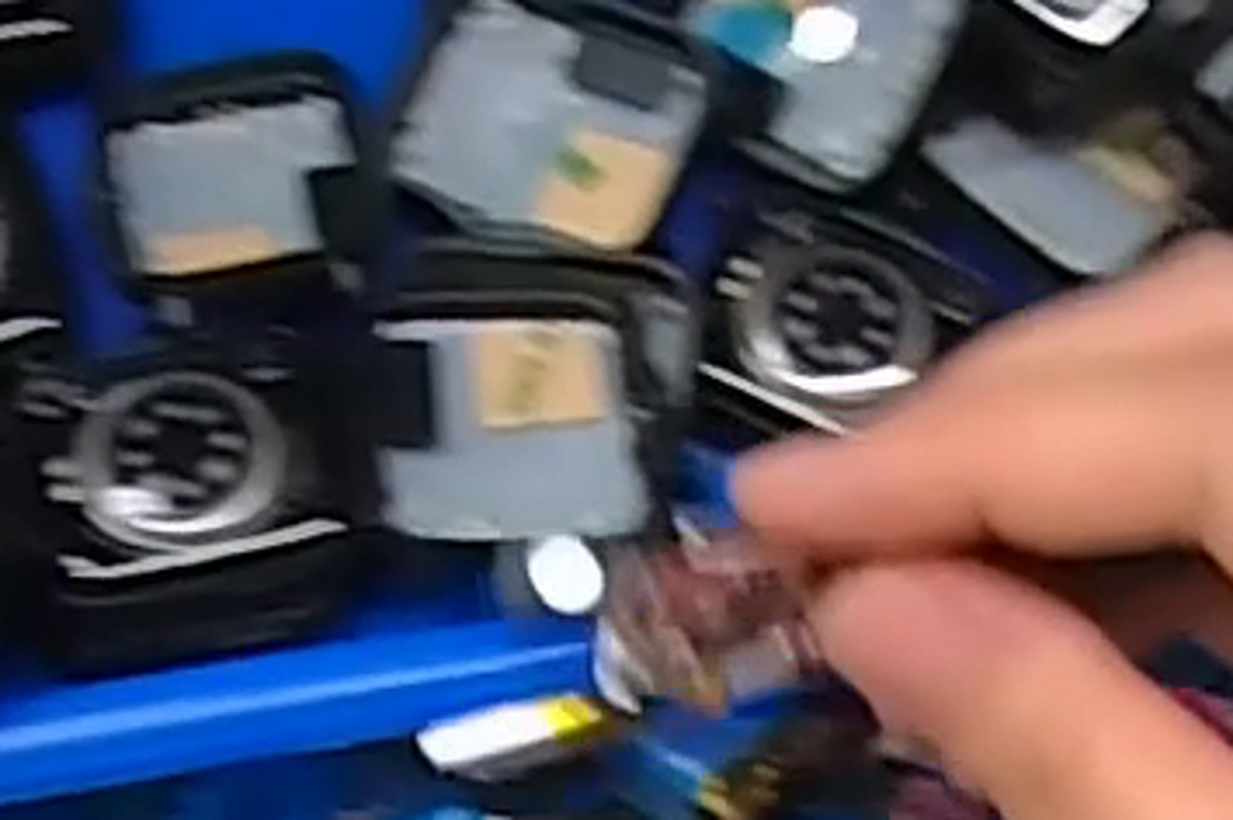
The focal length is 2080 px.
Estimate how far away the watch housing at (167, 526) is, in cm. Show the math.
Endpoints: (14, 493), (356, 493)
Actual span: about 4.2 cm
Apparent span = 356 - 14 = 342 px
Depth = focal length * actual span / apparent span = 2080 * 4.2 / 342 = 25.5 cm
